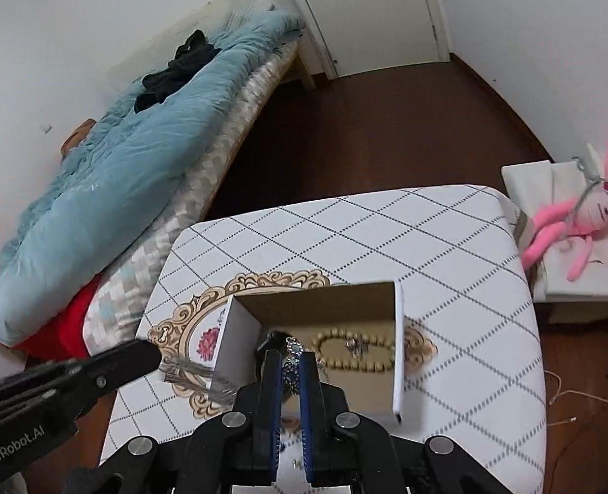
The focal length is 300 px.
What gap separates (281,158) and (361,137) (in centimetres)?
40.3

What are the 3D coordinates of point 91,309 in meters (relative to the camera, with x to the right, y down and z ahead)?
(-0.401, 0.107, 0.461)

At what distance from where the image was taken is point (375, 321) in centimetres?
31.5

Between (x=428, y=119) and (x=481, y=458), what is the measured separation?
4.765 ft

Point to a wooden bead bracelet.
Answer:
(353,347)

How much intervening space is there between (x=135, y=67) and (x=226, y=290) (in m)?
2.338

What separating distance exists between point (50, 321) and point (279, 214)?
53.3 cm

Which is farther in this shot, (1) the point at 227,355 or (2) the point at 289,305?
(2) the point at 289,305

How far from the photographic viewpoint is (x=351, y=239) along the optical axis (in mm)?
404

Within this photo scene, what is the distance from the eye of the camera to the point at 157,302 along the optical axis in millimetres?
466

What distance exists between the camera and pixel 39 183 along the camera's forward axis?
1.420 metres

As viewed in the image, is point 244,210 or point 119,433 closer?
point 119,433

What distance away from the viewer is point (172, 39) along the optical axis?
1.646 metres

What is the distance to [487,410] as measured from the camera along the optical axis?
21.5 cm

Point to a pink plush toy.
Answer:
(587, 224)

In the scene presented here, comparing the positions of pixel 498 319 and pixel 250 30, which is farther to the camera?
pixel 250 30

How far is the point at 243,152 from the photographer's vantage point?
166.4 cm

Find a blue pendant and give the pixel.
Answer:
[292, 366]

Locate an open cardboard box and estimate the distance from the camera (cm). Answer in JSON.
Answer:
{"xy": [399, 342], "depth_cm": 22.5}

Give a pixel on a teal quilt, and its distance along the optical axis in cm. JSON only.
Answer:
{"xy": [120, 174], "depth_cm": 54.2}

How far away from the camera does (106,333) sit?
1.466 ft

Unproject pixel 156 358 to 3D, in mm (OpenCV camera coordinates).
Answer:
(-78, 57, 138)
